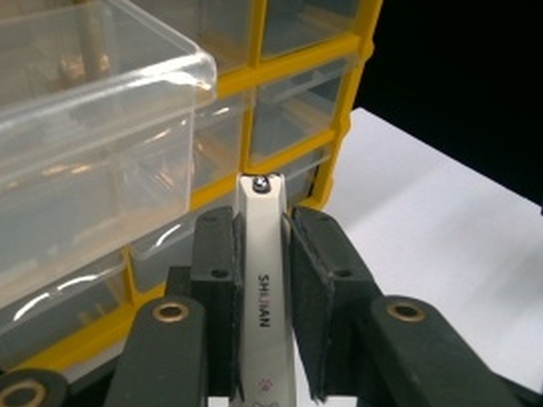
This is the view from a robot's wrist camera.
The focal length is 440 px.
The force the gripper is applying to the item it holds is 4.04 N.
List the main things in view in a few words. Gripper, nail clipper, drawer organizer, white surface
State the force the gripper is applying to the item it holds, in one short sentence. The gripper is applying a force of 4.04 N.
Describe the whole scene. A dark gripper holds a slim white nail clipper upright between its two fingers. Behind it stands an organizer with a yellow frame and clear plastic drawers, one of which is pulled out at the left. The organizer is on a white surface, and the background at the upper right is black.
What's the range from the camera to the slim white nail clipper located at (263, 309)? The camera is separated from the slim white nail clipper located at (263, 309) by 89 millimeters.
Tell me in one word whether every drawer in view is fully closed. No
